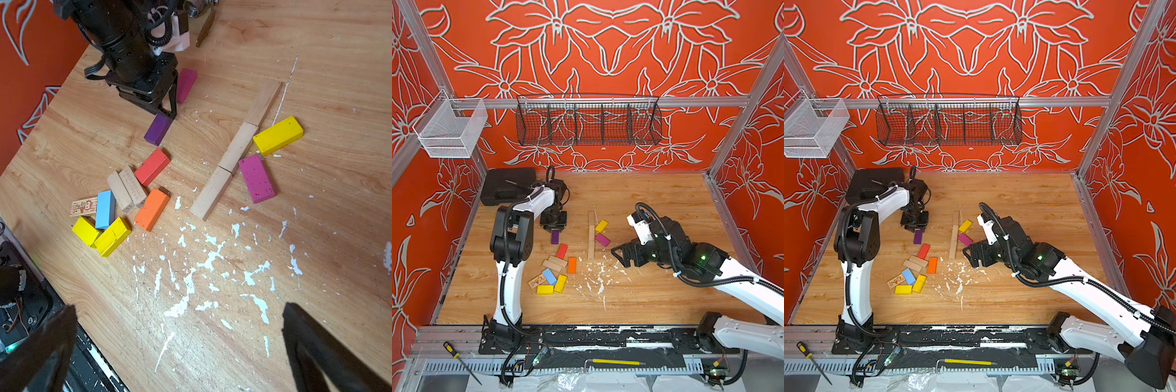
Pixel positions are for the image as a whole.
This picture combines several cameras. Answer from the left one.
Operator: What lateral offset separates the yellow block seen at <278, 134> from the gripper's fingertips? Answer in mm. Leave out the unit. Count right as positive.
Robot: 135
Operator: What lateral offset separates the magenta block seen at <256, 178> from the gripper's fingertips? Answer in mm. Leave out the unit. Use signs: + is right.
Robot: 102
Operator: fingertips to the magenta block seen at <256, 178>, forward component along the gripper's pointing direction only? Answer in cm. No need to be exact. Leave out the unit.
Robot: 21
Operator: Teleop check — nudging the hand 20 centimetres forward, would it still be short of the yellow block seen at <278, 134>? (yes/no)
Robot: Yes
